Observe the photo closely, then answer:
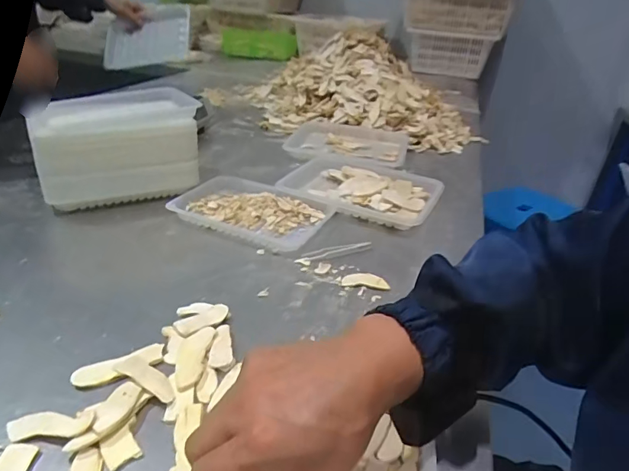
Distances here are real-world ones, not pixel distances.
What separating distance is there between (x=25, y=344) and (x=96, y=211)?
29.5cm

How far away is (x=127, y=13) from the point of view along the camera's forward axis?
1115mm

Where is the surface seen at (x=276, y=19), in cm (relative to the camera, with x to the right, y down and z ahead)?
(-17.3, -97.6, 201.7)

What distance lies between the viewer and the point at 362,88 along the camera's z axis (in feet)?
3.79

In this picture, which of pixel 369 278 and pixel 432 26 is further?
pixel 432 26

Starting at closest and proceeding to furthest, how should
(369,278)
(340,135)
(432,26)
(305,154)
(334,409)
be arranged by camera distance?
1. (334,409)
2. (369,278)
3. (305,154)
4. (340,135)
5. (432,26)

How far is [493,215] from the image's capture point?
1.48m

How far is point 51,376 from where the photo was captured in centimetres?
41.4

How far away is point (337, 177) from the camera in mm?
855

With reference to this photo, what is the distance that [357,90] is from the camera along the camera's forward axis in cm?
116.1

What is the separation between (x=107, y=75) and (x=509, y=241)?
1.06m

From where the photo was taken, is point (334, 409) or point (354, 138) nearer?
point (334, 409)

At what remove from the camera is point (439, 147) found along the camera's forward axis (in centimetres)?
109.4

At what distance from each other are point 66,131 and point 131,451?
0.50 metres

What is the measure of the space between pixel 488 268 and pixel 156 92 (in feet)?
2.38

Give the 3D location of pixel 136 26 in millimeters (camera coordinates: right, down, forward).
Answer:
(-457, -536, 1145)

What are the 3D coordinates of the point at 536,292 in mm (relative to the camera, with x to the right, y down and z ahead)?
(152, 39, 305)

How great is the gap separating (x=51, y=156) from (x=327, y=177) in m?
0.46

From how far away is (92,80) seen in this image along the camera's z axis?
109.3cm

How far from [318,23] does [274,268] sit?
147.8cm

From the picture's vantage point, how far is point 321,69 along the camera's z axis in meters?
1.24

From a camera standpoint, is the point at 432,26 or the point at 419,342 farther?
the point at 432,26

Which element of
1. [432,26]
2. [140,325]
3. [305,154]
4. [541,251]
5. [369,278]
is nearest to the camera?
[541,251]
